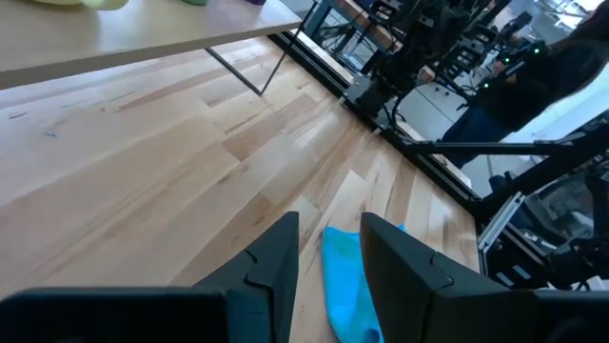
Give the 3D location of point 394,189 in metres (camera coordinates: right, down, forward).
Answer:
(0.172, 0.029, 0.603)

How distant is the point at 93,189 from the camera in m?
0.283

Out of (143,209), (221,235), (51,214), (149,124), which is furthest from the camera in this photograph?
(149,124)

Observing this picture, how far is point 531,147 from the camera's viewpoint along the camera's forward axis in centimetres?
61.8

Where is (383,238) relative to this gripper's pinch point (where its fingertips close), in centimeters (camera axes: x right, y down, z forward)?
(1.1, -0.2, -2.7)

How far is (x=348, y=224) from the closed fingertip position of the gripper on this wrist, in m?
0.356

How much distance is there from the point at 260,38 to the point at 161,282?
23.00 inches

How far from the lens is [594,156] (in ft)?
1.888

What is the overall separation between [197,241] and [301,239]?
13.0 cm

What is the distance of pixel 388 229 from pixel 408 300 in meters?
0.024

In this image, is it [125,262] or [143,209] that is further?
[143,209]

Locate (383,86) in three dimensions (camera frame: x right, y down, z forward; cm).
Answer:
(16.9, -19.5, 68.2)

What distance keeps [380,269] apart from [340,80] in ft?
2.387

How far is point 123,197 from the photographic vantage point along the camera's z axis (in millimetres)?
294

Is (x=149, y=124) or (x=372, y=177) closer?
(x=149, y=124)

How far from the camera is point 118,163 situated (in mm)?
312

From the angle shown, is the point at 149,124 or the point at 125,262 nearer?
the point at 125,262

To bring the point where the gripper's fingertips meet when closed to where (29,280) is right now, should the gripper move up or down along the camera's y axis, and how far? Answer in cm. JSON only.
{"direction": "down", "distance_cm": 5.7}

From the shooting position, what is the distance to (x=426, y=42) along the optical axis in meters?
0.469

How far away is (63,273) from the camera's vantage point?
0.231 m

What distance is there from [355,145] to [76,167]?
0.468 m

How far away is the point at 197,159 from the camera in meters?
0.375

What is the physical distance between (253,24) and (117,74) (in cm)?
18.8

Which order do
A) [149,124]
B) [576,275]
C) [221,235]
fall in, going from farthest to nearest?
[576,275] → [149,124] → [221,235]

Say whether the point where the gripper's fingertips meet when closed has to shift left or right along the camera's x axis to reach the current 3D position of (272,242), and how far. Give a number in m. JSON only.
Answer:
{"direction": "left", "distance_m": 0.019}

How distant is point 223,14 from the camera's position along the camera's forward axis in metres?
0.321

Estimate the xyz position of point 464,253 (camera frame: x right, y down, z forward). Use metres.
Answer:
(0.309, 0.156, 0.599)
